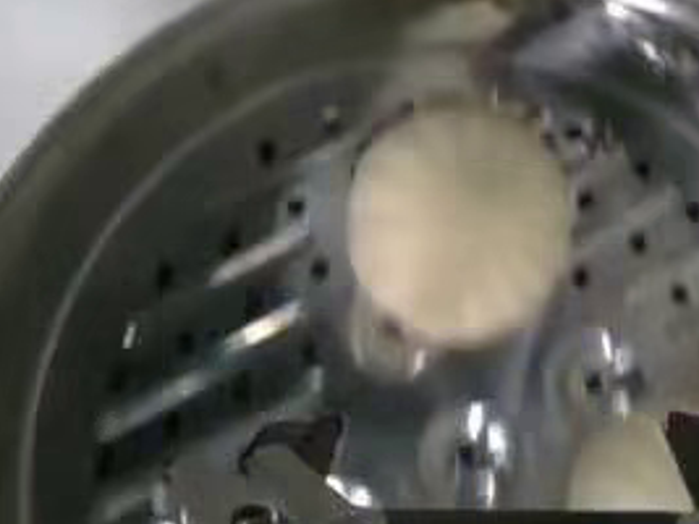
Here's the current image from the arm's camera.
Not the pixel distance, the real one: how far is the spot at pixel (595, 483) from the spot at pixel (359, 320) in cm?
Answer:
About 10 cm apart.
Is the spot at pixel (45, 132) or the spot at pixel (359, 320) the nearer one?
Answer:
The spot at pixel (45, 132) is the nearer one.
Give me the range from the camera to the spot at pixel (35, 334). Measure in cm.
Answer:
I'd estimate 28 cm.
What is the direct line distance between the spot at pixel (45, 132) and the spot at pixel (530, 132) in cm?
Answer:
Best guess: 15 cm.
